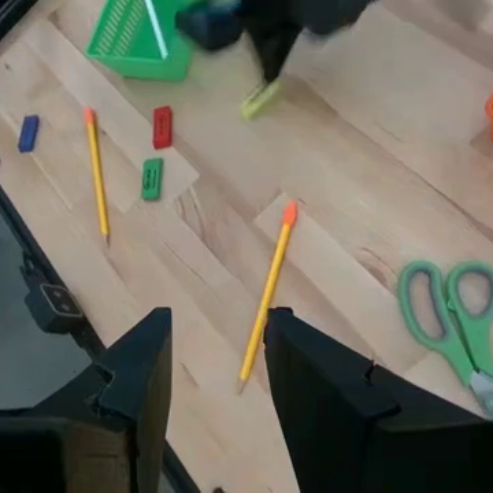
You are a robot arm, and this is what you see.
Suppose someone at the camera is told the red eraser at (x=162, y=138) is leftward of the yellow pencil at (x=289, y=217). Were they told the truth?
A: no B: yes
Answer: B
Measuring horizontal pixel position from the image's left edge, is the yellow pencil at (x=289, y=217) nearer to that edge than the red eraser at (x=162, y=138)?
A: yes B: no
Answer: B
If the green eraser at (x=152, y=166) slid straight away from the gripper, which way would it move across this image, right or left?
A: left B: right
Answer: A
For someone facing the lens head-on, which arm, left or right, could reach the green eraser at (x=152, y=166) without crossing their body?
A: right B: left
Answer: A
